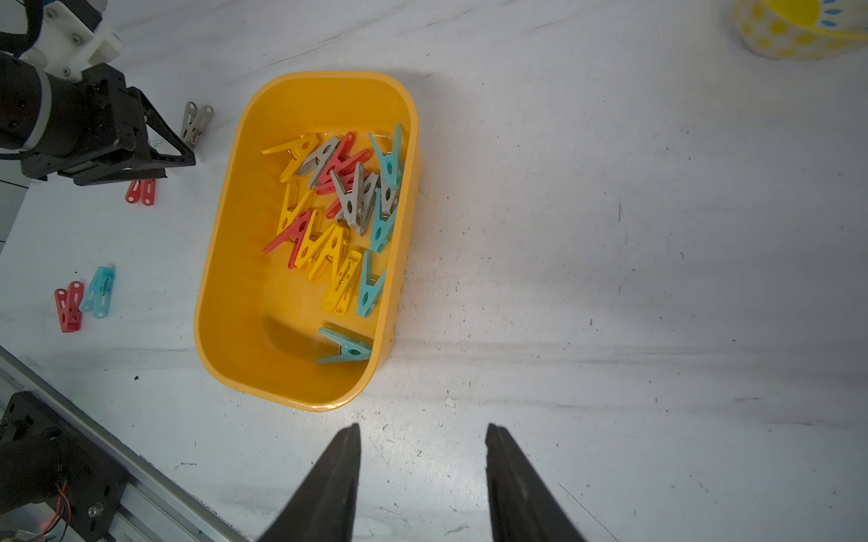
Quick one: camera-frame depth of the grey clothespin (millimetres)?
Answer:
365 mm
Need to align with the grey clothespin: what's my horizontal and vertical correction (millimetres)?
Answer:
Left 281 mm / up 76 mm
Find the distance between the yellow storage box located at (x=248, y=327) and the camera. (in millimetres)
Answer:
292 mm
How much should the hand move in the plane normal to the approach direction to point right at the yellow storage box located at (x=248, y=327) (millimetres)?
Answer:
Left 171 mm / down 88 mm
